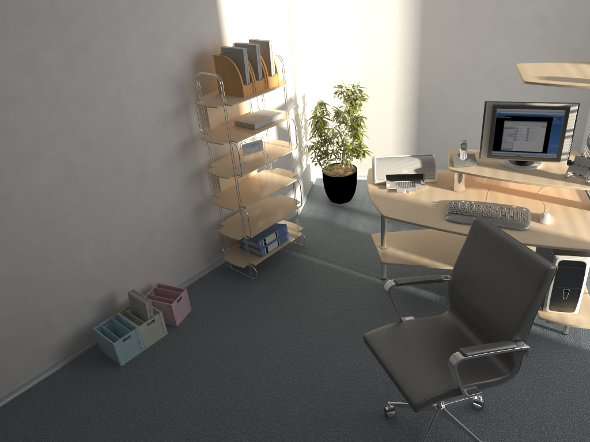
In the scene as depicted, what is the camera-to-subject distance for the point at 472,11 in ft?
14.1

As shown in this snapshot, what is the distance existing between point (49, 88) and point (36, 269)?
105cm

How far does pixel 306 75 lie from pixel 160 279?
242 cm

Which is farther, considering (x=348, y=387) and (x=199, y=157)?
(x=199, y=157)

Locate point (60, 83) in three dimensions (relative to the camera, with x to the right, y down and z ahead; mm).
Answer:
(-1294, -762, 2822)

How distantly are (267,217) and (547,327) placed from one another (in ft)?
6.86

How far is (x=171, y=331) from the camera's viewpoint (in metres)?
3.51

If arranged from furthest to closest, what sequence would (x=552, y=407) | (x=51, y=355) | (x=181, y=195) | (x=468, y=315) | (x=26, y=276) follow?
(x=181, y=195)
(x=51, y=355)
(x=26, y=276)
(x=552, y=407)
(x=468, y=315)

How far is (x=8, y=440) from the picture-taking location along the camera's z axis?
2831 mm

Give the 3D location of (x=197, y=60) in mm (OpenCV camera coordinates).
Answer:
(-663, -1093, 3469)

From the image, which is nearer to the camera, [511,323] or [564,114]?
[511,323]

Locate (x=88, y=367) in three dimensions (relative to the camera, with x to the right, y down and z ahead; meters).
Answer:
(-1.32, 0.94, 3.27)

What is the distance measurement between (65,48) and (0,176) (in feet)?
2.55

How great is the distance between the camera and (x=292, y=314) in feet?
11.7

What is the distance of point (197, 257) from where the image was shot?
3981mm

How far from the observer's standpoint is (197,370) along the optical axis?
10.4ft

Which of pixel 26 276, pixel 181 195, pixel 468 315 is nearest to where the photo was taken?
pixel 468 315

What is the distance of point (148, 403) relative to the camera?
9.77 ft

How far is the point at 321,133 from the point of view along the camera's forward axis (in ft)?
15.1

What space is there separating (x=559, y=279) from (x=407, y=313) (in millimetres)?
956

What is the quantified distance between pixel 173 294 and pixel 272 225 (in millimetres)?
992

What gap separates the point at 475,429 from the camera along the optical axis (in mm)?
2648
